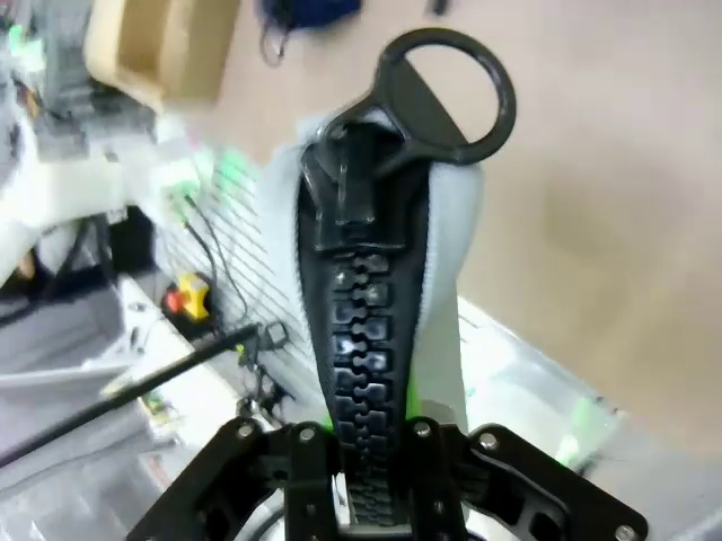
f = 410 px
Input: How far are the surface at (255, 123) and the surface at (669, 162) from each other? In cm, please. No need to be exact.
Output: About 44 cm
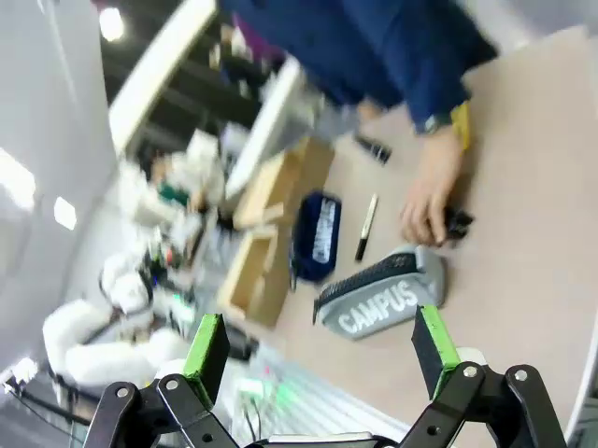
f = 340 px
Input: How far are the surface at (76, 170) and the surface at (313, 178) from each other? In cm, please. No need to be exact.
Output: About 396 cm
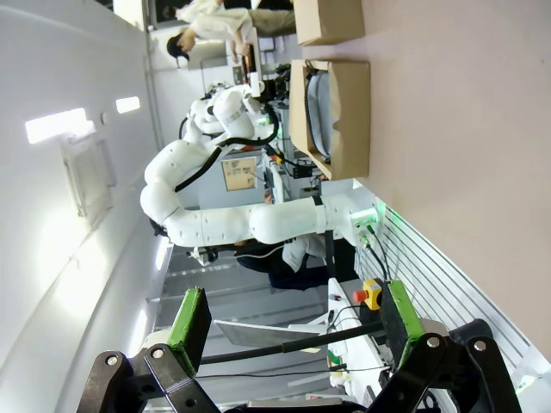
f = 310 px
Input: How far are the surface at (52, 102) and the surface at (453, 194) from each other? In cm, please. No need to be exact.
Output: About 288 cm
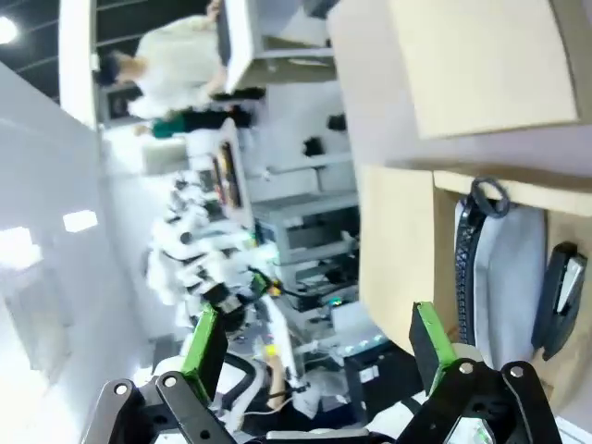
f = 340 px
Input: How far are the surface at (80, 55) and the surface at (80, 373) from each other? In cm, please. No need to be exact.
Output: About 408 cm
